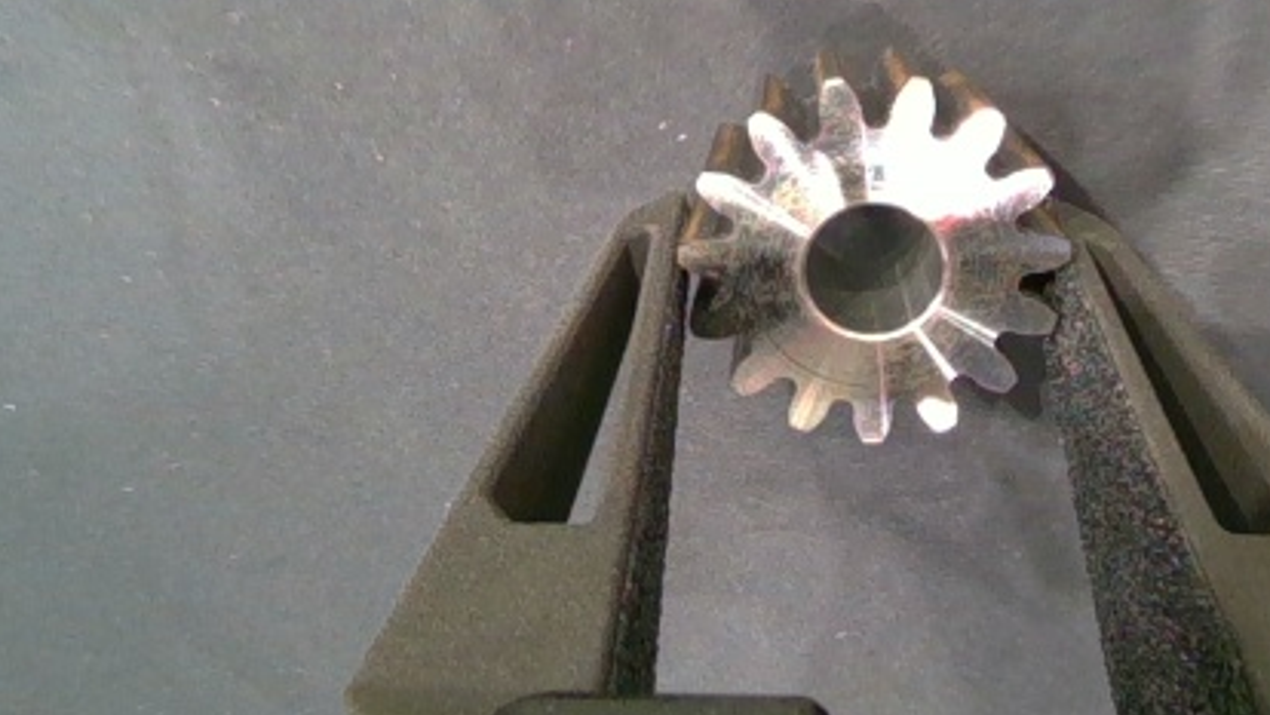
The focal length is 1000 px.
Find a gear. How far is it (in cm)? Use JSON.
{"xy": [931, 296], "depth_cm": 11.3}
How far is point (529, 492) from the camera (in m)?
0.083
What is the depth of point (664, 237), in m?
0.113
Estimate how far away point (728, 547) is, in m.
0.164
